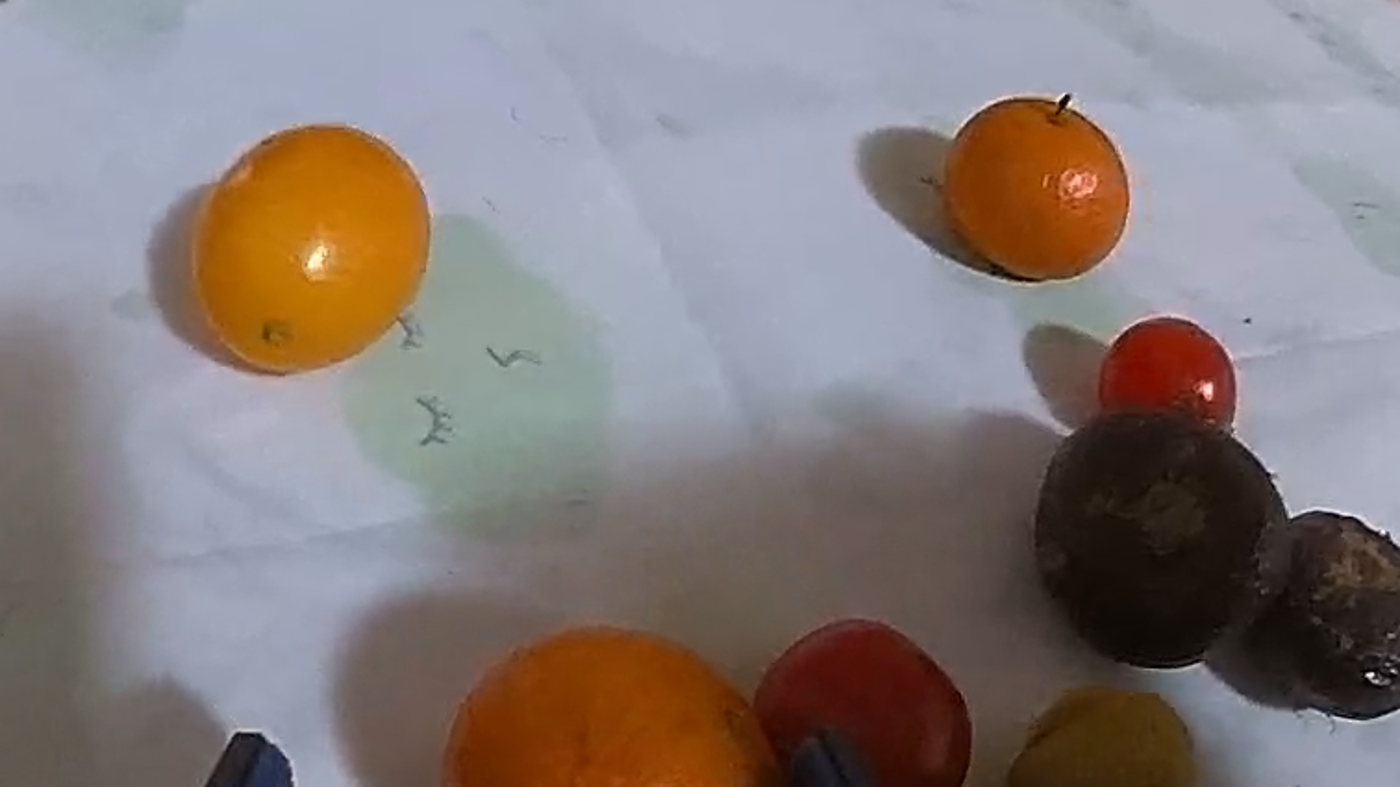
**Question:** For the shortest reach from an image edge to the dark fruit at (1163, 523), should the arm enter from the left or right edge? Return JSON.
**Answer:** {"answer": "right"}

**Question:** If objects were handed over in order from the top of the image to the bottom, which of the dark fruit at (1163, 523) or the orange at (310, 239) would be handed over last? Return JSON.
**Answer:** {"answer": "the dark fruit"}

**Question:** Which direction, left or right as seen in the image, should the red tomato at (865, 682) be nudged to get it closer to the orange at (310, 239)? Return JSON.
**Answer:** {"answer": "left"}

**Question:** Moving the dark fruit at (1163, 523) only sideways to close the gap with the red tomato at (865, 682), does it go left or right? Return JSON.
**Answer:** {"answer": "left"}

